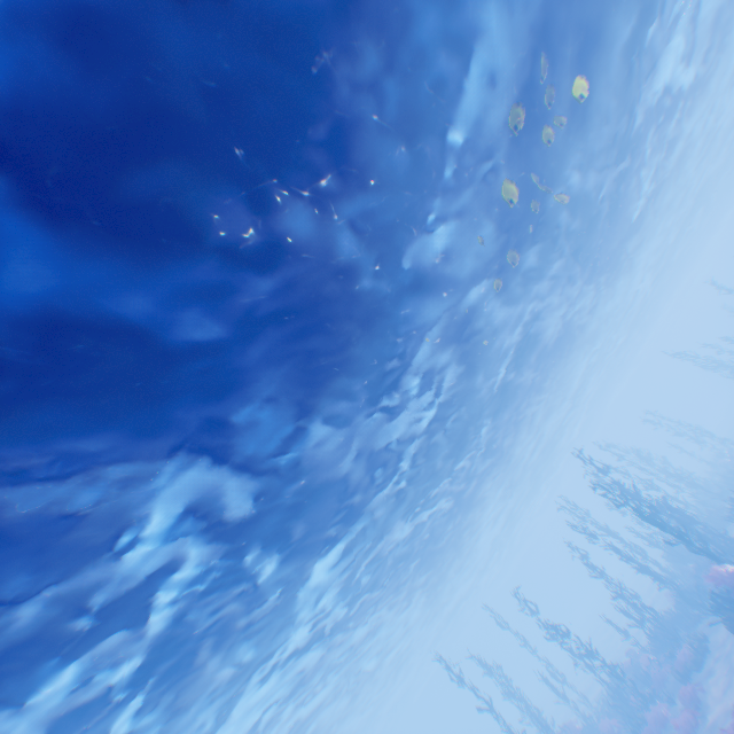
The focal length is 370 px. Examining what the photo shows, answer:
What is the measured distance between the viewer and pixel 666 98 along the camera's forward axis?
17.5 metres

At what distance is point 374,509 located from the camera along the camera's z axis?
16.3m

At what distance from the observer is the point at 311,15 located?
5.78 metres

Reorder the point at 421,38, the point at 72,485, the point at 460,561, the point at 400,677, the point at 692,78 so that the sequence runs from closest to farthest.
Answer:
the point at 72,485 → the point at 421,38 → the point at 692,78 → the point at 460,561 → the point at 400,677

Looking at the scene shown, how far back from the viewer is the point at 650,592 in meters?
29.6

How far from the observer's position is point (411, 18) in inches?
273

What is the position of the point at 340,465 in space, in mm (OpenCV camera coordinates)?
(-924, 3363, 12586)

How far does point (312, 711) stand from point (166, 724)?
1667cm

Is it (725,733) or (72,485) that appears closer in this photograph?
(72,485)

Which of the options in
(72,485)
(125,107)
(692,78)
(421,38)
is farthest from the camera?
(692,78)

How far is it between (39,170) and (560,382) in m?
32.8

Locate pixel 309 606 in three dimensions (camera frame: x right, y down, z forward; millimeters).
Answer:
(-2572, 10618, 16297)

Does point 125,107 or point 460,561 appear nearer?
point 125,107

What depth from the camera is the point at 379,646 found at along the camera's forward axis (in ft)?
96.5

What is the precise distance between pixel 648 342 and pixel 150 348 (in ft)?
254

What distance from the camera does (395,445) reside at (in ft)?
48.5

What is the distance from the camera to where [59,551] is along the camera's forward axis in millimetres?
7027

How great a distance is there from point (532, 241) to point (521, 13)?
7.53 m

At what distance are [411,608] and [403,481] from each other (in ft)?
68.1

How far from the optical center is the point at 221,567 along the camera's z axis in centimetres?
1071

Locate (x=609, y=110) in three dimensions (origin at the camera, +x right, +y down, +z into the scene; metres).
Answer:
(9.33, -9.86, 14.12)

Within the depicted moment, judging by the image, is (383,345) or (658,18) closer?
(383,345)

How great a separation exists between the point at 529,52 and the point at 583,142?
5824mm
